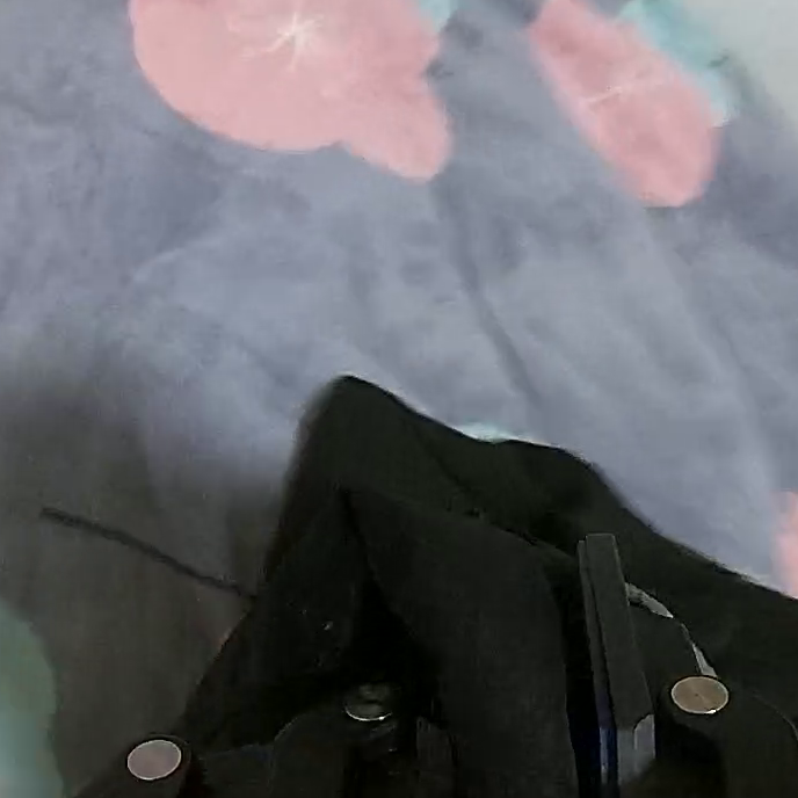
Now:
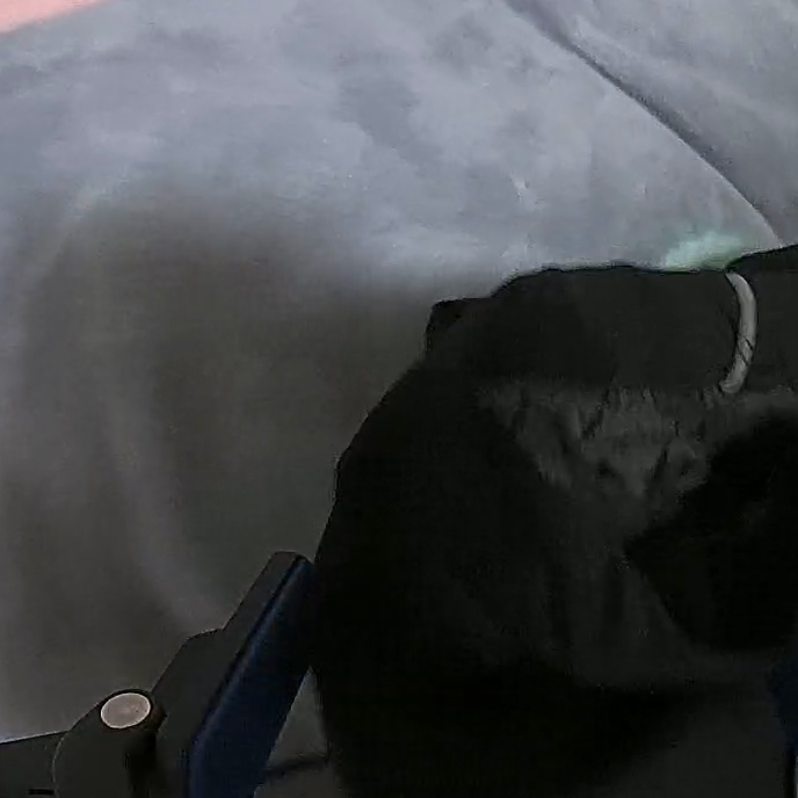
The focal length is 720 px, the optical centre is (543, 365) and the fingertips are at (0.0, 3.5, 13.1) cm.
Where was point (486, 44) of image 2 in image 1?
[430, 278]
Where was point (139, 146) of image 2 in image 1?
[243, 231]
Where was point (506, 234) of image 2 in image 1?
[388, 371]
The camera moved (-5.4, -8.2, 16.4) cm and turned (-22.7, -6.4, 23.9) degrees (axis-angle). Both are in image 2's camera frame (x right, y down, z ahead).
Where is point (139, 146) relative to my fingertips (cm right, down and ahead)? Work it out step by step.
Same point in image 1: (243, 231)
Lens distortion: too large to triangulate
Depth ~ 17.7 cm
Right of the camera ~ -11.6 cm
Down from the camera ~ -6.3 cm
From the fingertips = (right, down, depth) - fingertips = (-11.6, -6.3, 17.7) - (0.0, 3.5, 13.1) = (-11.6, -9.8, 4.6) cm
If I closed now, would that point be between the fingertips? no
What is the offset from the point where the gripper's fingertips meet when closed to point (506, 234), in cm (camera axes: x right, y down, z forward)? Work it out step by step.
Same point in image 1: (388, 371)
Lens distortion: small
Without the rotation = (388, 371) rotated by (22.7, 6.4, -23.9) degrees = (418, 133)
Shift in y = 133 - 234 = -101 px
Pixels from centre = 133 - 365 = -232 px
Depth = (focal length * move down - pixels from centre * move ahead) / shift = (720 * (-8.2) - (-232) * 16.4) / (-101) = (-5904 - (-3804.8)) / (-101) = -2099.2 / (-101) = 20.8 cm
Right of the camera = (x - centre x) * depth / focal length = (506 - 543) * 20.8 / 720 = -1.1 cm
Down from the camera = (y - centre y) * depth / focal length = (234 - 365) * 20.8 / 720 = -3.8 cm
From the fingertips = (right, down, depth) - fingertips = (-1.1, -3.8, 20.8) - (0.0, 3.5, 13.1) = (-1.1, -7.3, 7.7) cm
If I closed now, would that point be between the fingertips? no
